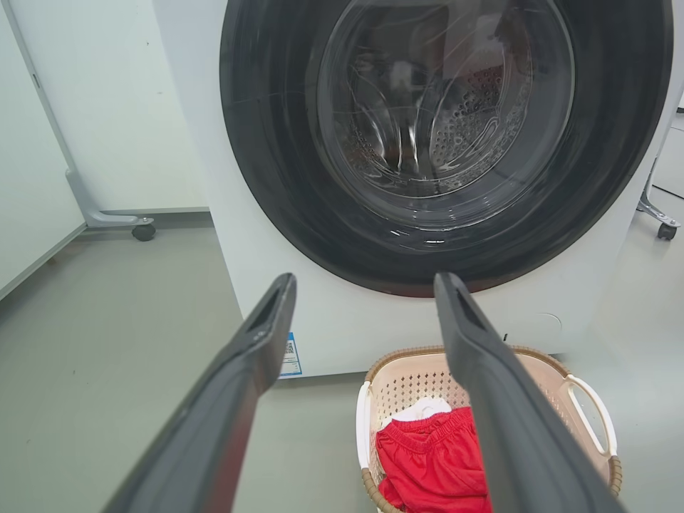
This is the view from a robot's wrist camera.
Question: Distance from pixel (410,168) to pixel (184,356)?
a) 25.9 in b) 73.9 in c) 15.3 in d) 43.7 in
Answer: a)

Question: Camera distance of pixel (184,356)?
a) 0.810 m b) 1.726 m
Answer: a)

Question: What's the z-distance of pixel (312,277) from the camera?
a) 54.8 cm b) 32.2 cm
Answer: a)

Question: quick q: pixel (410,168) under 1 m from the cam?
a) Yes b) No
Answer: a)

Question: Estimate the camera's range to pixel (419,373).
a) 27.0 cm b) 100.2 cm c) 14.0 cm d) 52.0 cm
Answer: d)

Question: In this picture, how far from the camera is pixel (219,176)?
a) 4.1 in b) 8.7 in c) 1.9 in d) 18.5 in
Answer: d)

